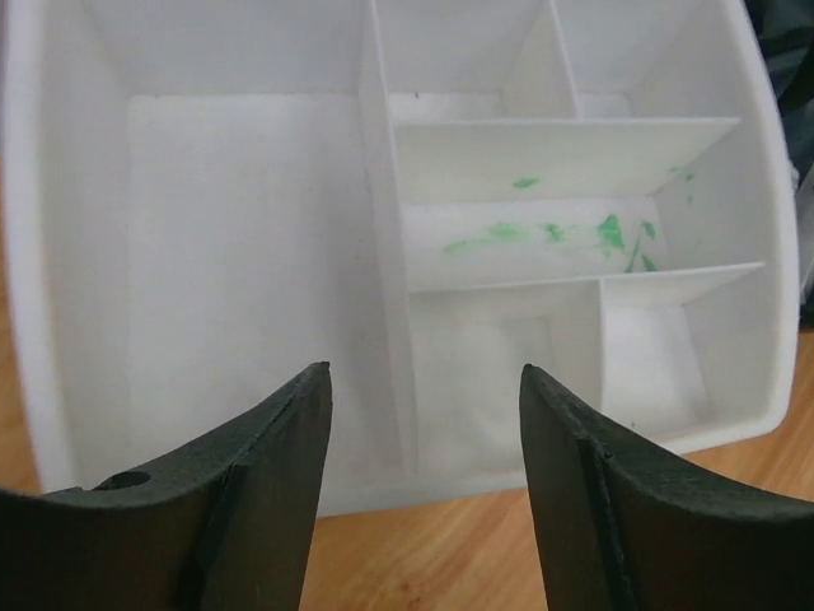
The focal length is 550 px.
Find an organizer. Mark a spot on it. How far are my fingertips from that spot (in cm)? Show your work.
Where the fingertips would meet: at (424, 375), depth: about 14.9 cm
Organizer: at (20, 255), depth: about 13.3 cm
Ahead = object depth - fingertip depth = 13.3 - 14.9 = -1.6 cm
Right of the fingertips: about -9.8 cm
Down from the fingertips: about -3.1 cm
Straight-line distance = sqrt(ahead^2 + right^2 + down^2) = sqrt((-1.6)^2 + (-9.8)^2 + (-3.1)^2) = 10.4 cm
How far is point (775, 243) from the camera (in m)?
0.180
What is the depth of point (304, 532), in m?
0.116
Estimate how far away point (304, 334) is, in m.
0.192
